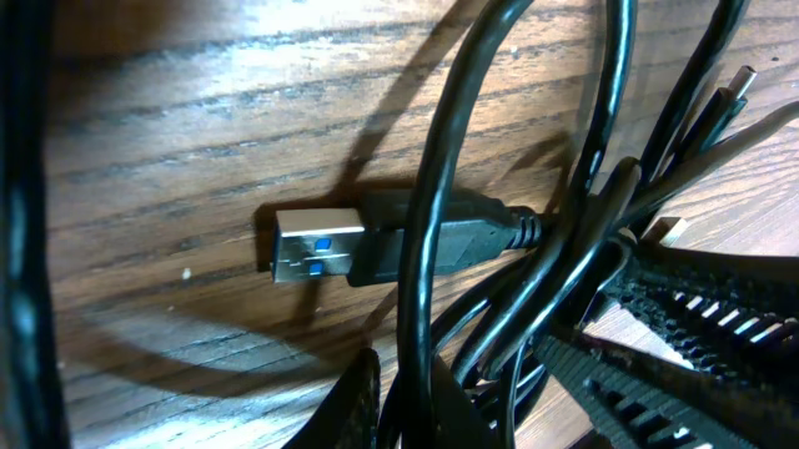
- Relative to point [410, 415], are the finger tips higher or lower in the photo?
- Higher.
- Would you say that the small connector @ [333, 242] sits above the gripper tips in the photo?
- Yes.
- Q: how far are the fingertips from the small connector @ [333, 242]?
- Approximately 4.7cm.
